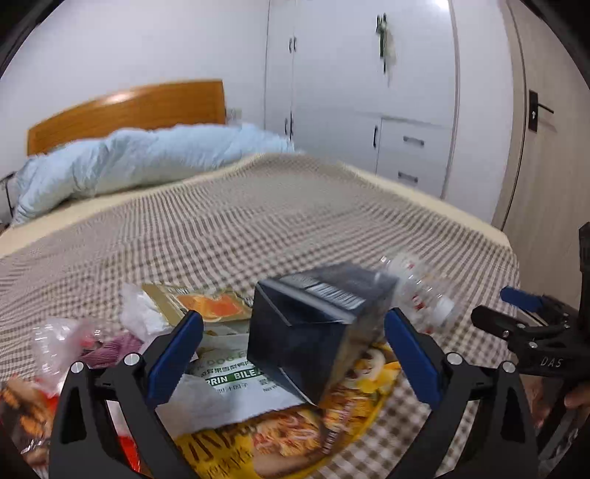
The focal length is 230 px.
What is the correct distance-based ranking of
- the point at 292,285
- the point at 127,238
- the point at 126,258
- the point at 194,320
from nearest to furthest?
1. the point at 194,320
2. the point at 292,285
3. the point at 126,258
4. the point at 127,238

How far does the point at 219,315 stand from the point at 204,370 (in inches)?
1.75

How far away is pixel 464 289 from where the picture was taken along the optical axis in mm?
251

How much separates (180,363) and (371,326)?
0.398ft

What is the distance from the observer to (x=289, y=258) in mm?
309

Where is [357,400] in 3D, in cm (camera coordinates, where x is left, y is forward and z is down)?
(-4.2, 12.3, 10.2)

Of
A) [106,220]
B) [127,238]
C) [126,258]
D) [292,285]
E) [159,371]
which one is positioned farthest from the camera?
[106,220]

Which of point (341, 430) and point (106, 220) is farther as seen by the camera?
point (106, 220)

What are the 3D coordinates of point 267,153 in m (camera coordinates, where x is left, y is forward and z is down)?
(0.094, 0.753, -0.336)

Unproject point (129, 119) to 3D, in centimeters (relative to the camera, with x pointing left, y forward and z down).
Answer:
(123.3, 116.2, -96.3)

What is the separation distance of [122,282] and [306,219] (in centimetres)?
32.3

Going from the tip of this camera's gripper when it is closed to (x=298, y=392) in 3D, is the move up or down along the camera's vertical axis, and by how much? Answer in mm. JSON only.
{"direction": "down", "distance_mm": 50}

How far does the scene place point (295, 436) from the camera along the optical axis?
0.317 feet

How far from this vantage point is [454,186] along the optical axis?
0.906 m

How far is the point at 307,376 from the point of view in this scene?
4.31 inches

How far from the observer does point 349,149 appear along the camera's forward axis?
4.451ft

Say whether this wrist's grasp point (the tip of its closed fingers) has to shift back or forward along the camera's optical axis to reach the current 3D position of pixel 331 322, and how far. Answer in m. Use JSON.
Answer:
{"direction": "back", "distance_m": 0.028}

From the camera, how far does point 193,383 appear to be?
0.103 metres

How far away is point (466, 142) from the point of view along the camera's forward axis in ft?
2.518

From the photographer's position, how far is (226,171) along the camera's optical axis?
0.704m

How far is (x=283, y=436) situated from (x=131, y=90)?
2032mm

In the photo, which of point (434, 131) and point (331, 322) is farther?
point (434, 131)

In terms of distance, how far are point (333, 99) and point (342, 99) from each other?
3.09 inches

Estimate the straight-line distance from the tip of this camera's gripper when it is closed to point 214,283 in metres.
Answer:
0.156

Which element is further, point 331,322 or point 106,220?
point 106,220

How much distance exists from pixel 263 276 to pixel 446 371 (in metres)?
0.232

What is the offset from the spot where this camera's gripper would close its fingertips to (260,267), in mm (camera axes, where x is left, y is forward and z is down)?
(43, 158, -10)
